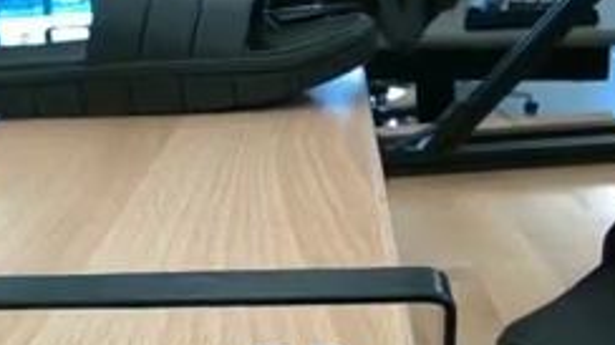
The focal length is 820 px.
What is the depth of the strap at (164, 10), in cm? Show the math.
Physical span ~ 8.4 cm
Endpoints: (97, 10), (260, 10)
Apparent span = 260 - 97 = 163 px
Depth = focal length * physical span / apparent span = 820 * 8.4 / 163 = 42.3 cm
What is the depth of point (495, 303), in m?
0.500
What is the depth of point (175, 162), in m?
0.338
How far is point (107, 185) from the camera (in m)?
0.317
